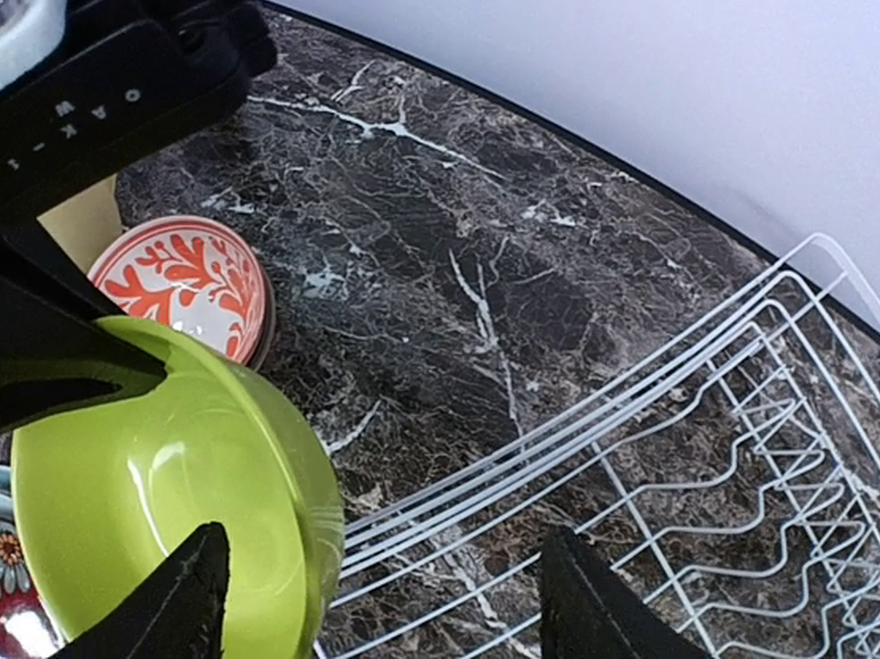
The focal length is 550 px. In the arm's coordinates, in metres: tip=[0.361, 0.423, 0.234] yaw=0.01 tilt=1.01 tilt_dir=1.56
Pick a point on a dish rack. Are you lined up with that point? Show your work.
Dish rack: at (734, 472)
Going straight down, the gripper lands at: (370, 577)
Gap right in the picture ≈ 0.250 m
Gap up in the picture ≈ 0.045 m
Picture right, in the arm's axes = (cos(yaw), sin(yaw)) = (cos(0.01), sin(0.01)) = (1.000, 0.010)
Picture up, in the arm's axes = (-sin(yaw), cos(yaw)) = (-0.010, 1.000)
Move = gap right * picture right + gap up * picture up = 0.250 * (1.000, 0.010) + 0.045 * (-0.010, 1.000) = (0.250, 0.048) m
Goal = tip + move = (0.361, 0.423) + (0.250, 0.048) = (0.611, 0.471) m
Distance to move = sqrt(0.250^2 + 0.048^2) = 0.255 m
Lined up (within 0.02 m)? 0.255 >= 0.02, so no
